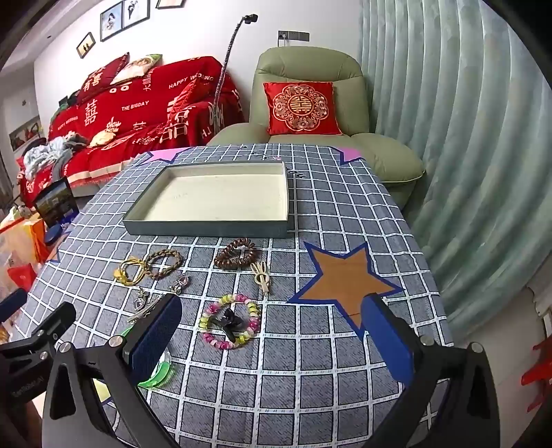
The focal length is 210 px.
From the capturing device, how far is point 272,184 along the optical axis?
0.435 meters

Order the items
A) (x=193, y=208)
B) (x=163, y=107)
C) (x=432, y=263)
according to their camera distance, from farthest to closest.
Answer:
1. (x=163, y=107)
2. (x=432, y=263)
3. (x=193, y=208)

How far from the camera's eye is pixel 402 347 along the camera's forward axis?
61mm

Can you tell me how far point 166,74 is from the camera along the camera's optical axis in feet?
3.871

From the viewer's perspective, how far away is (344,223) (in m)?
0.352

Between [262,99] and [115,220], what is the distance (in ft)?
3.683

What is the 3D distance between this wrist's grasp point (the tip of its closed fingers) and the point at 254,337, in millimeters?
114

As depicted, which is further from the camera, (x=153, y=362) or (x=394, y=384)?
(x=394, y=384)

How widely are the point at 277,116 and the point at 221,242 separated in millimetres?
959

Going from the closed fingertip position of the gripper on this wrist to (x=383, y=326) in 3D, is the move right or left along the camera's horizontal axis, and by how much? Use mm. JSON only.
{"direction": "right", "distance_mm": 49}

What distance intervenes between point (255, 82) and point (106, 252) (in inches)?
52.18

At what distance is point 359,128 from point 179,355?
1.380 m

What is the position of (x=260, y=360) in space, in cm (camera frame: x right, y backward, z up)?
(-1.0, -19.4, -13.0)

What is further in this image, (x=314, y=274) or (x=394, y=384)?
(x=314, y=274)

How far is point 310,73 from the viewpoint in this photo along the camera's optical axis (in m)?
1.025

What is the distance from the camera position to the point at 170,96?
127.2cm

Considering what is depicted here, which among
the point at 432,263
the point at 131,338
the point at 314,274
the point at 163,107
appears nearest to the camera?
the point at 131,338

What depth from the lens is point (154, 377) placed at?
0.546ft

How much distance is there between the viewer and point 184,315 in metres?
0.229

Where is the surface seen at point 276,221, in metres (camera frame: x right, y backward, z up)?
(0.009, -0.300, 0.020)

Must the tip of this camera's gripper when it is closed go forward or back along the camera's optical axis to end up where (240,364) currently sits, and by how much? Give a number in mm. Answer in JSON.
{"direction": "forward", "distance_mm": 62}

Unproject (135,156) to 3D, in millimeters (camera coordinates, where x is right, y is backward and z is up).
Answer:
(-793, -1008, 469)

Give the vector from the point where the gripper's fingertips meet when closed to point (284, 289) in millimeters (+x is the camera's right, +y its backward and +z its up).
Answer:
(17, -130, -31)

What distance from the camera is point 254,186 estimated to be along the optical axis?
1.407 feet

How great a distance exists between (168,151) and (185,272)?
53.9 centimetres

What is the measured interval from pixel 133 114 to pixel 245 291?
74.77 inches
